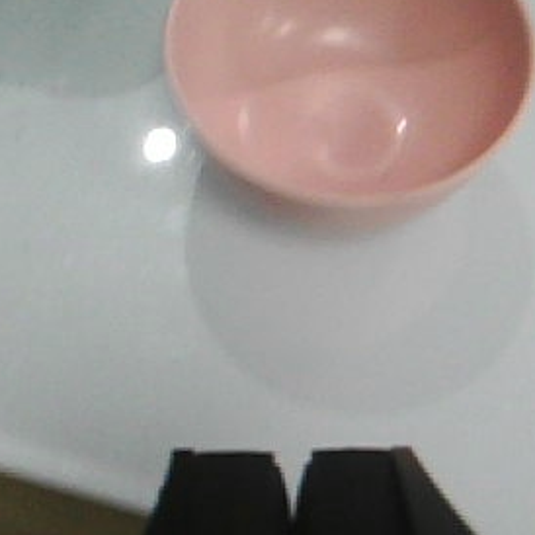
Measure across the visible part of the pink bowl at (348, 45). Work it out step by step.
Real size ≈ 13.4 cm
Edges: (166, 54), (532, 54)
Size in the image = 532 − 166 = 366 px
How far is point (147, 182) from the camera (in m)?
0.384
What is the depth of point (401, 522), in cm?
9.5
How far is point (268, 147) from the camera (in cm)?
37.8
